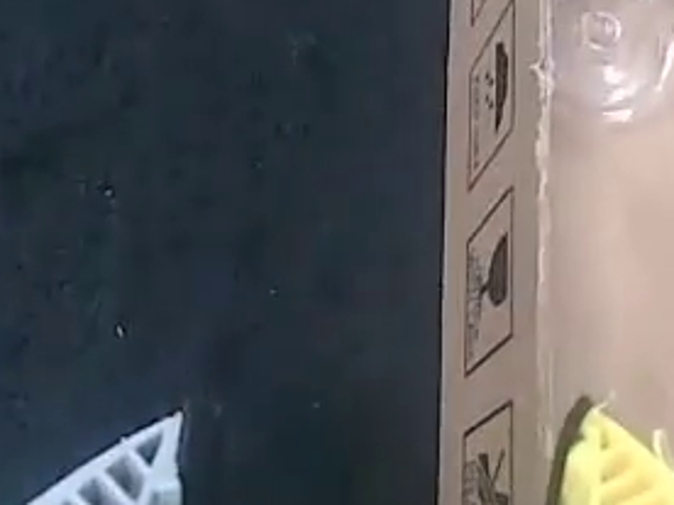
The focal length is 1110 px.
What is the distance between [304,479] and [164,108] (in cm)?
6.9

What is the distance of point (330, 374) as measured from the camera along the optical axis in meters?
0.18

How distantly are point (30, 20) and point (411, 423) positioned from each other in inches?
3.81

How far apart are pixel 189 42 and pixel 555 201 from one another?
72 mm

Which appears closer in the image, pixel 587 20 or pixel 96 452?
pixel 96 452

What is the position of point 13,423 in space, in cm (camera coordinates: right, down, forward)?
(-5.0, 2.6, 17.0)

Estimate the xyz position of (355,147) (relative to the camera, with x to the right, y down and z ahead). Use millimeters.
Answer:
(3, -19, 200)

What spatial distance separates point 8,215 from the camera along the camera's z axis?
0.599 ft

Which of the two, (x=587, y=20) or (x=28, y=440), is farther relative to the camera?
(x=587, y=20)

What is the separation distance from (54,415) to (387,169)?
72mm

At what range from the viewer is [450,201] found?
0.638 feet

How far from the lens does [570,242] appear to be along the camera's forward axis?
20.1 centimetres

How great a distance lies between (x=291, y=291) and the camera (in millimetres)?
187

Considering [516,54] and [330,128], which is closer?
[516,54]

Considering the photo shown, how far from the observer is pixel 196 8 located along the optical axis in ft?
0.67

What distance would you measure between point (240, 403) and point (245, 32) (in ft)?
0.23

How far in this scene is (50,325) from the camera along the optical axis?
6.97 inches

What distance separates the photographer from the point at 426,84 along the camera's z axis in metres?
0.21

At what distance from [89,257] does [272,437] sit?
1.67 inches

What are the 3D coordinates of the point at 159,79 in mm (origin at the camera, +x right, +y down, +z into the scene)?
(-31, -31, 197)

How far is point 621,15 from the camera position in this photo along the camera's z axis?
218 mm
